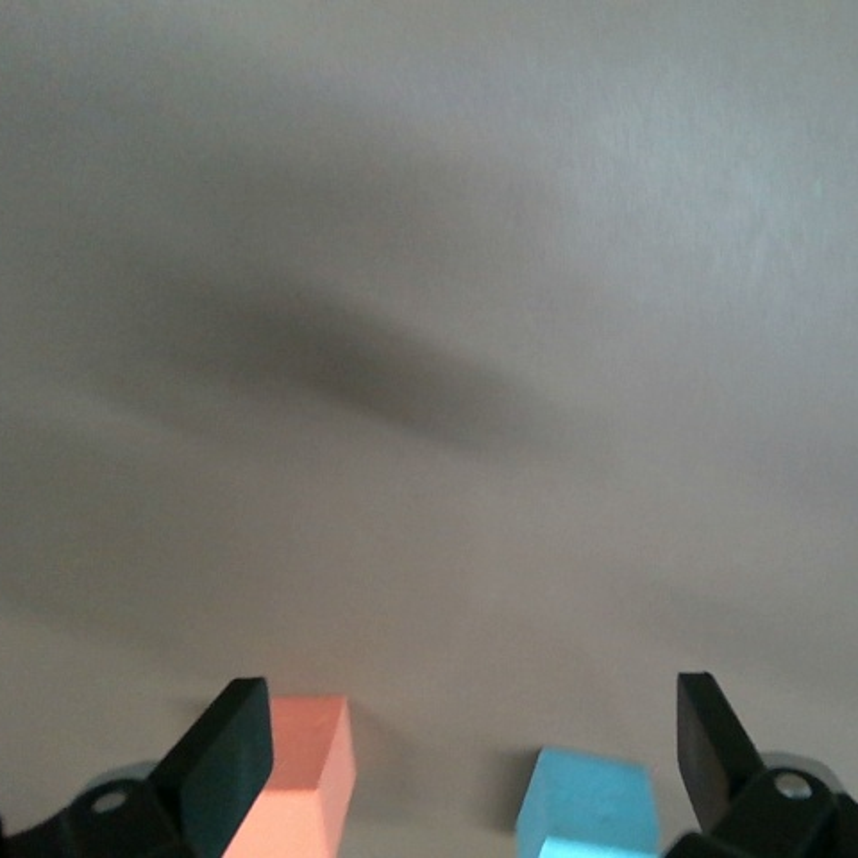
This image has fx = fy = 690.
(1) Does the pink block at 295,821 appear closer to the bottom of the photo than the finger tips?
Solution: yes
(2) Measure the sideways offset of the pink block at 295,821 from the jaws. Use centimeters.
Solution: left 9.1 centimeters
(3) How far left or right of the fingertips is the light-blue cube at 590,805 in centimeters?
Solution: right 4.8 centimeters
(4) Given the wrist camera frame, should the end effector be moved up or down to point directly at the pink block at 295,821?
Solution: down
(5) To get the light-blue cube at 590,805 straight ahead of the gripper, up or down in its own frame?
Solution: down
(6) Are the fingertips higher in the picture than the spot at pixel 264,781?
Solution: yes
